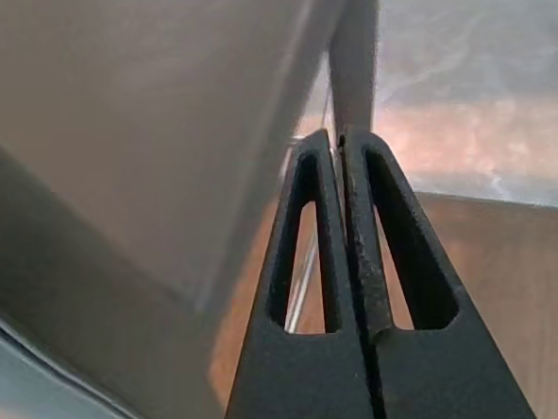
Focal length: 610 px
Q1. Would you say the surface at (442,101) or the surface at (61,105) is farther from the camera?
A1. surface at (442,101)

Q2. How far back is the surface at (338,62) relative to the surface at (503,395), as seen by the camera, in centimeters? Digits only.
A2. 49.2

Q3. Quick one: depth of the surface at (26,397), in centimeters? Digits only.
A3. 14.8

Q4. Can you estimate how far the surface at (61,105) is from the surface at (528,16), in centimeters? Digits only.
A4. 107.6

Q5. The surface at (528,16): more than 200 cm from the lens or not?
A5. No

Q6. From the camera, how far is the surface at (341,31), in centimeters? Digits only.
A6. 52.2

